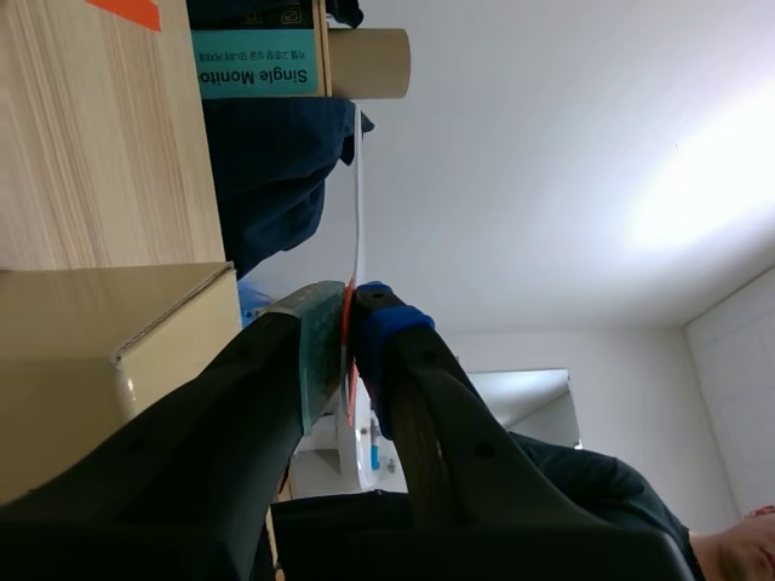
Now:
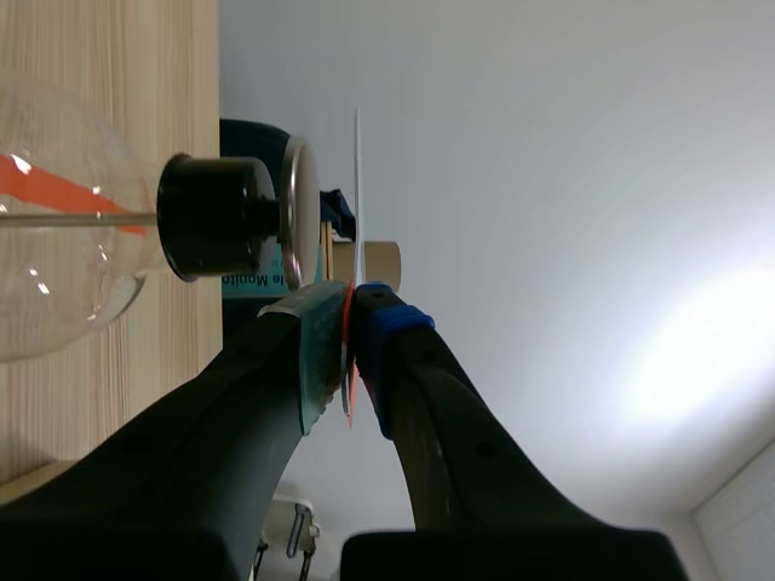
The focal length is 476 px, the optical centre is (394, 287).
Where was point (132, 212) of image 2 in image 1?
out of view
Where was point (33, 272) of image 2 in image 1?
out of view
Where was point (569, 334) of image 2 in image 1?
[592, 150]
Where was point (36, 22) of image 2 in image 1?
out of view
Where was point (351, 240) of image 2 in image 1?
[351, 27]
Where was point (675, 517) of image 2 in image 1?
[666, 330]
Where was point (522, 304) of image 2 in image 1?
[544, 115]
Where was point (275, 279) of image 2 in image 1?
[262, 75]
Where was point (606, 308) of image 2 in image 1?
[636, 119]
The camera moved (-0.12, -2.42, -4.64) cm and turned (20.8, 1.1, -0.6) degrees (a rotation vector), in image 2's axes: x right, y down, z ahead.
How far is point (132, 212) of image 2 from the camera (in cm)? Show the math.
In image 1: out of view, so can't triangulate
Depth: about 13.4 cm
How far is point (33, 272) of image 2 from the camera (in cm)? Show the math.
In image 1: out of view, so can't triangulate
Depth: about 13.0 cm
